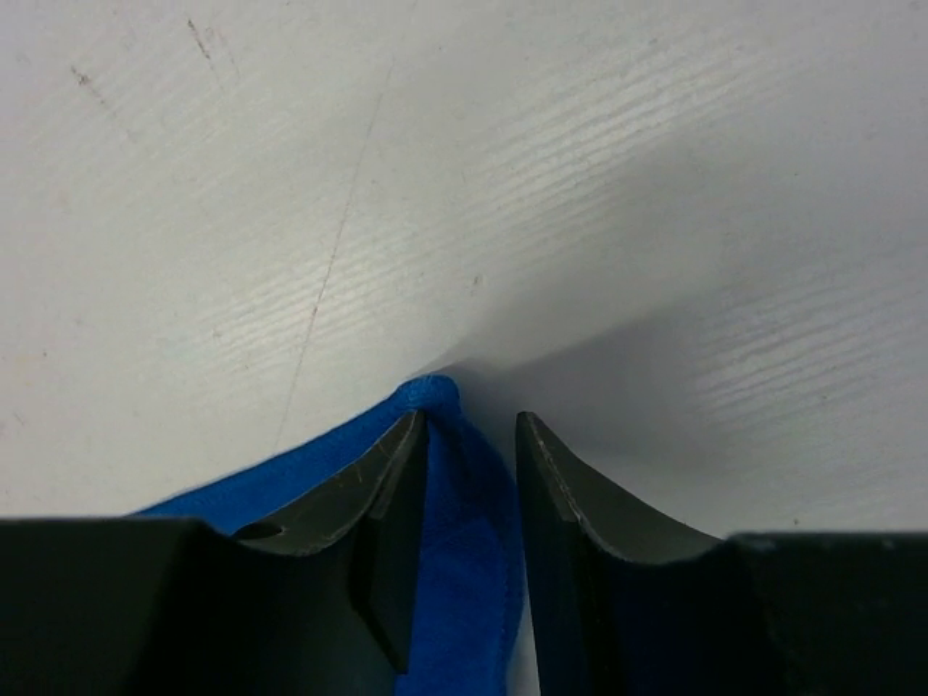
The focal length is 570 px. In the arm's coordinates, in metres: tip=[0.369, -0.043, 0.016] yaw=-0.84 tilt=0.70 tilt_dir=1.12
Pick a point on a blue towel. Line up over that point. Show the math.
Blue towel: pixel (469, 601)
Where the gripper would land: (476, 419)
Error right in the image ≈ -0.001 m
Error up in the image ≈ -0.055 m
Image right, in the arm's axes = (cos(yaw), sin(yaw)) = (cos(-0.84), sin(-0.84)) = (0.667, -0.745)
Image up, in the arm's axes = (-sin(yaw), cos(yaw)) = (0.745, 0.667)
Move = error right · image right + error up · image up = -0.001 · (0.667, -0.745) + (-0.055) · (0.745, 0.667) = (-0.042, -0.036) m
Goal = tip + move = (0.369, -0.043) + (-0.042, -0.036) = (0.327, -0.079) m
Distance to move = √((-0.042)² + (-0.036)²) = 0.055 m
Lined up to begin with (within 0.02 m)? 0.055 ≥ 0.02, so no
